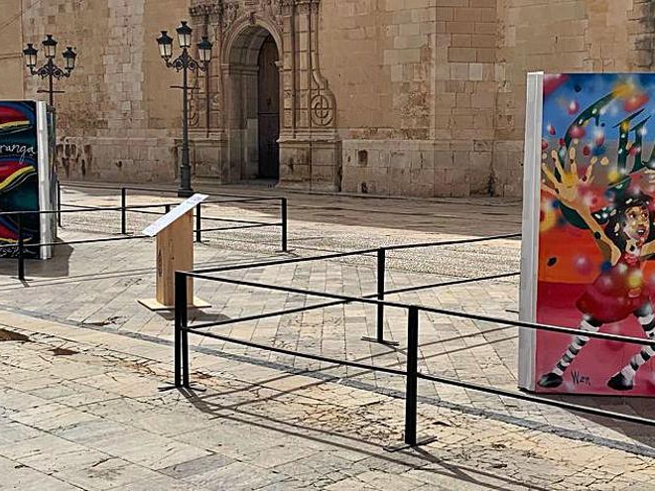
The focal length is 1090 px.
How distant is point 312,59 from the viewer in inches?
1064

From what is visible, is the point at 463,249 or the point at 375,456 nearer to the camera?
the point at 375,456

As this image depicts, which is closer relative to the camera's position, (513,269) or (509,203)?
(513,269)

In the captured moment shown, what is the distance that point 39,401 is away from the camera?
23.1ft

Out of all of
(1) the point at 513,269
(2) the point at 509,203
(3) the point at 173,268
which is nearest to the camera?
(3) the point at 173,268

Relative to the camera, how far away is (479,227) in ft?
61.0

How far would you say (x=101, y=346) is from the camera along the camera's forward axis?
8778 mm

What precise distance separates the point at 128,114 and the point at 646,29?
1647cm

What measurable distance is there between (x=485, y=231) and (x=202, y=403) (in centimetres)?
1148

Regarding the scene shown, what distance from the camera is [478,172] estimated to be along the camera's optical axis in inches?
969

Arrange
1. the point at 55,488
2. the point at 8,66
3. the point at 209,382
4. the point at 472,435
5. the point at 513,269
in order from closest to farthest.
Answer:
the point at 55,488
the point at 472,435
the point at 209,382
the point at 513,269
the point at 8,66

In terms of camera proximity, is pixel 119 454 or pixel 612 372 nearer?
pixel 119 454

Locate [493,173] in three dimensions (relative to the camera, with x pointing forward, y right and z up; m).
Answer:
(24.56, 3.71, 1.62)

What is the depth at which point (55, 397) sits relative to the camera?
23.5 ft

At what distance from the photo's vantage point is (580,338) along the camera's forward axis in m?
7.22

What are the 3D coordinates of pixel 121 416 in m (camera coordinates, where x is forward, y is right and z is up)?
(6.71, -1.27, -1.06)

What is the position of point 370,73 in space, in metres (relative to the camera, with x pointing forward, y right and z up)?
(25.80, 1.02, 4.05)

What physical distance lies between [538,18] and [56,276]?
1411 centimetres

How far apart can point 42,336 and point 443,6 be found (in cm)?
1702

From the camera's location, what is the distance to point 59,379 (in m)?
7.65

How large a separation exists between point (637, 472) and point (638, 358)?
1554mm

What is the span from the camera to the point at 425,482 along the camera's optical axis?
18.1 feet

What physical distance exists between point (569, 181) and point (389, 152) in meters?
18.4
